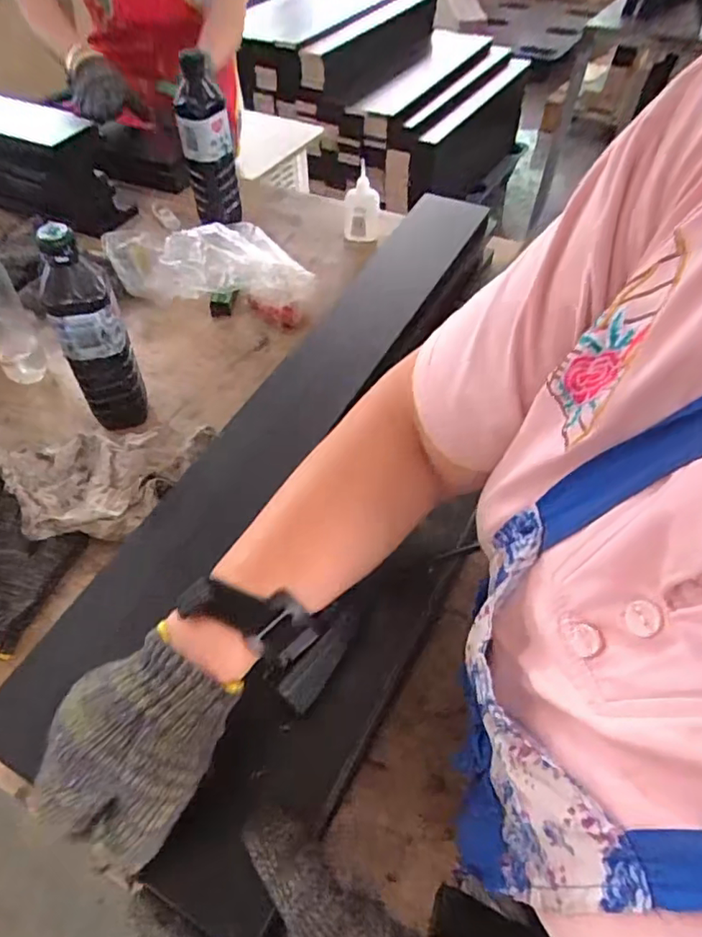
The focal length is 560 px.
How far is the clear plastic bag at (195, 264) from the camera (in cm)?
74.5
